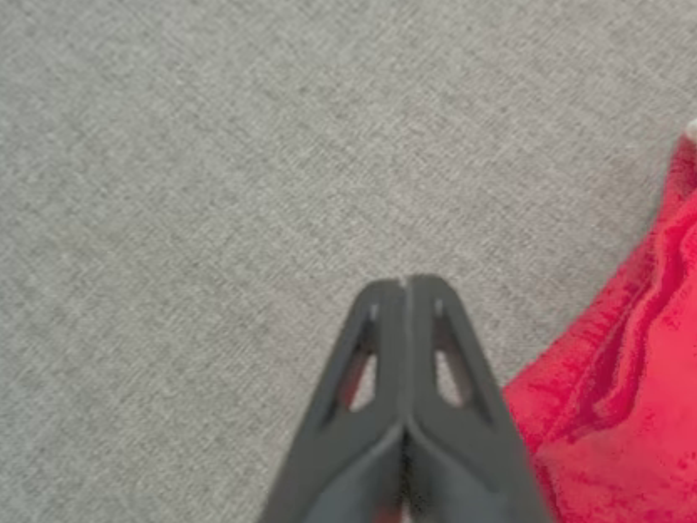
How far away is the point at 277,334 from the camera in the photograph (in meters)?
0.196

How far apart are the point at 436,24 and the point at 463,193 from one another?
50 mm

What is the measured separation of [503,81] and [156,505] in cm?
13.3

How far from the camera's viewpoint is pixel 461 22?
220 mm

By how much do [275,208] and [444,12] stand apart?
71mm

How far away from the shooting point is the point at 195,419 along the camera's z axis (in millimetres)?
192

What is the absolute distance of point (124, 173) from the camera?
21.3cm

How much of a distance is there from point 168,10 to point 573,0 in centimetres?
11.1

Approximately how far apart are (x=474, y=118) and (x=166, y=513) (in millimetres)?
120

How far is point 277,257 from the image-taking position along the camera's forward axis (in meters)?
0.202

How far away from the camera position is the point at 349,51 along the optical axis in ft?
0.720

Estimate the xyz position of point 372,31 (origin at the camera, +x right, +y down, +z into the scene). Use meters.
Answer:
(0.007, -0.062, 0.221)

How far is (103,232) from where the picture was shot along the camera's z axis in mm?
208

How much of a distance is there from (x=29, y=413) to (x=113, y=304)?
0.031 metres

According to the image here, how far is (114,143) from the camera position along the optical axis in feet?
0.707

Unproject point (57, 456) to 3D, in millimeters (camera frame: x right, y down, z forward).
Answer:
(-66, 45, 193)

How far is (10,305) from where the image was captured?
205mm

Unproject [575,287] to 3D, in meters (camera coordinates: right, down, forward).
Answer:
(0.054, 0.006, 0.194)
